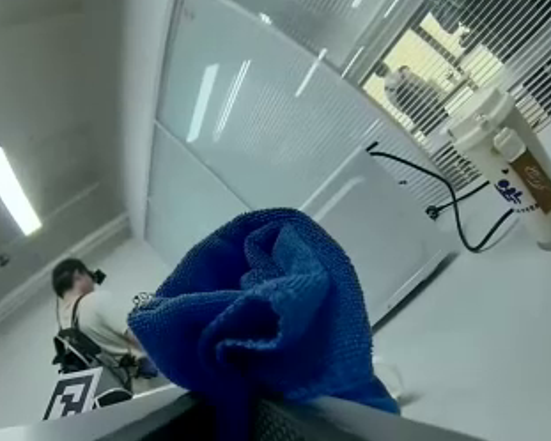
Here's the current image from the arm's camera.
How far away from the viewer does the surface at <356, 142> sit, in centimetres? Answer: 121.4cm, roughly.
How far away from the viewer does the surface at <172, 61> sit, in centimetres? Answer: 151.5cm, roughly.
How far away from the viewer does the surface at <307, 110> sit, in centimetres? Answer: 126.5cm, roughly.
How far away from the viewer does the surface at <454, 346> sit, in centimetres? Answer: 28.2cm, roughly.
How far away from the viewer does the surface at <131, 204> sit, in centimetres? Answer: 293.8cm, roughly.
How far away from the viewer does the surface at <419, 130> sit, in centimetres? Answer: 105.8cm, roughly.
